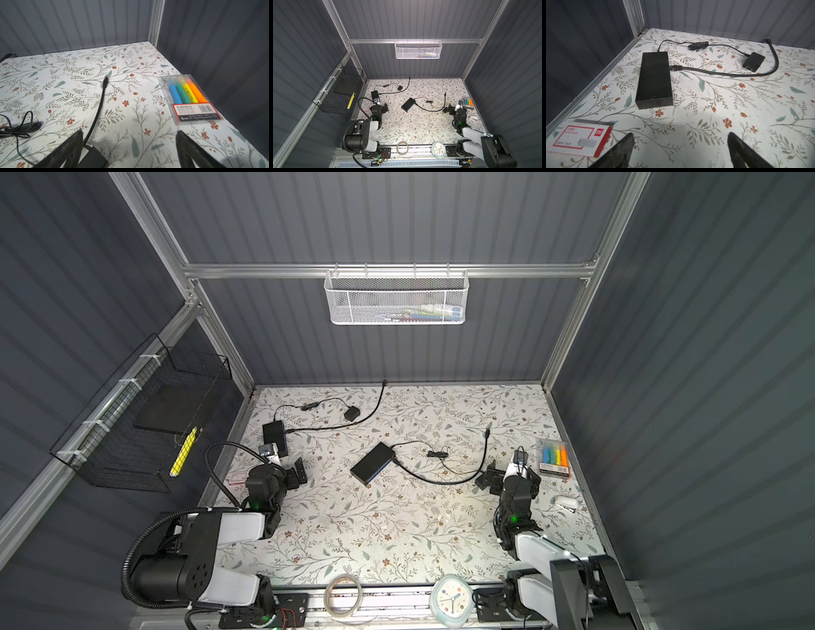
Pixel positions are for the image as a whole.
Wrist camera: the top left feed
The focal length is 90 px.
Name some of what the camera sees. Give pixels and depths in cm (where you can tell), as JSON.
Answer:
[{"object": "black adapter block", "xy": [93, 158], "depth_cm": 14.5}, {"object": "coiled thin cord", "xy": [21, 128]}, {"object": "highlighter pack", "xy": [189, 93], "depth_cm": 24.0}]

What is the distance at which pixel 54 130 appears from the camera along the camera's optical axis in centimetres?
19.4

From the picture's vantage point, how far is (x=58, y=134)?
0.19 m

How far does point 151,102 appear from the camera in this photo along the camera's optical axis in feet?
0.79

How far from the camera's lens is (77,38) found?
1.444ft

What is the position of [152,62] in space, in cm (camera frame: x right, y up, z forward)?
(8.9, 7.2, 36.6)

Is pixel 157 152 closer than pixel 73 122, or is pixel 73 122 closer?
pixel 157 152

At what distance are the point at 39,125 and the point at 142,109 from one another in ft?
0.74

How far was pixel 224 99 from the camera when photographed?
24.7 centimetres

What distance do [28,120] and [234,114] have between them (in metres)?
0.48

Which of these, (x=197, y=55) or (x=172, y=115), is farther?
(x=197, y=55)

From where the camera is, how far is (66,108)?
0.23 meters

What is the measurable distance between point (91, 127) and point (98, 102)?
2.41 inches

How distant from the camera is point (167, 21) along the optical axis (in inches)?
16.26

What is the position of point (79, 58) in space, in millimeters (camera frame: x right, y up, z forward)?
(-202, 91, 385)

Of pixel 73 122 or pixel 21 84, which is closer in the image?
pixel 73 122

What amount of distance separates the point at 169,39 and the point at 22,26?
0.59m

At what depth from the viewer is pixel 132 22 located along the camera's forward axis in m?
0.46
